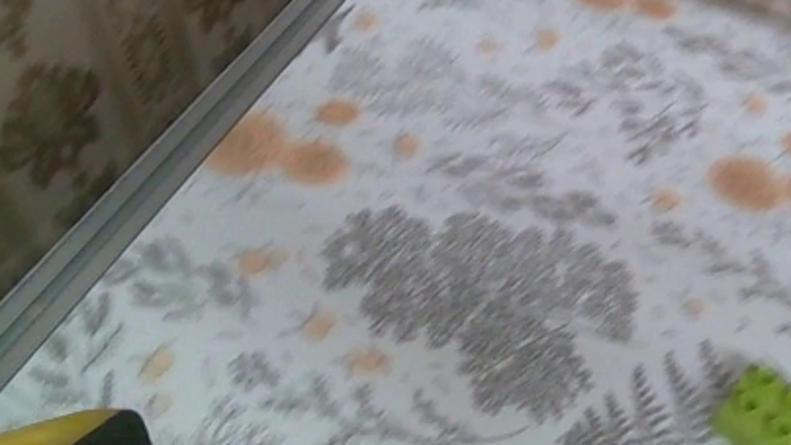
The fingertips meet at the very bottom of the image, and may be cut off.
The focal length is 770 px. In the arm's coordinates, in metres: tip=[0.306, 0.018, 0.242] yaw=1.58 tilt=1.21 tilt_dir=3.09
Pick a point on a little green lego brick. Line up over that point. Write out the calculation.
Little green lego brick: at (764, 414)
Going straight down, the gripper lands: below the picture
Error right in the picture ≈ 0.138 m
Error up in the picture ≈ 0.103 m
Picture right, in the arm's axes = (cos(yaw), sin(yaw)) = (cos(1.58), sin(1.58)) = (-0.009, 1.000)
Picture up, in the arm's axes = (-sin(yaw), cos(yaw)) = (-1.000, -0.009)
Move = error right * picture right + error up * picture up = 0.138 * (-0.009, 1.000) + 0.103 * (-1.000, -0.009) = (-0.104, 0.137) m
New position = tip + move = (0.306, 0.018) + (-0.104, 0.137) = (0.202, 0.155) m
Distance to move = sqrt((-0.104)^2 + 0.137^2) = 0.172 m
Lined up before the move (within 0.02 m)? 0.172 >= 0.02, so no
